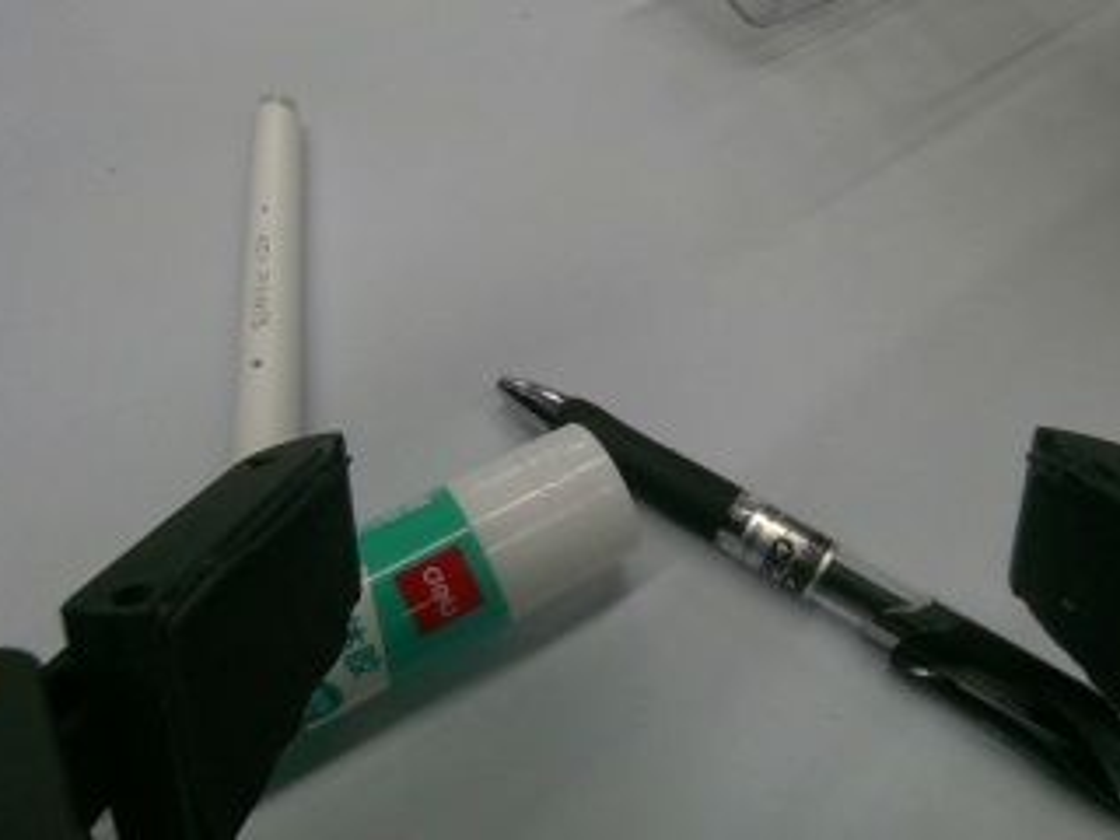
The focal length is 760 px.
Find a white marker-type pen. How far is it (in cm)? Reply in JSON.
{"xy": [267, 411], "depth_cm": 14.7}
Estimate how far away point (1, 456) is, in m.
0.153
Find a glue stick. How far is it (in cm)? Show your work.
Location: (484, 551)
Edges: (414, 507), (483, 636)
Apparent size = √((483 - 414)² + (636 - 507)²) = 146 px
True size ≈ 2.3 cm
Distance from the camera = focal length · true size / apparent size = 760 · 2.3 / 146 = 12.0 cm
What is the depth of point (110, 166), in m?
0.206
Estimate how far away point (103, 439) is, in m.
0.156
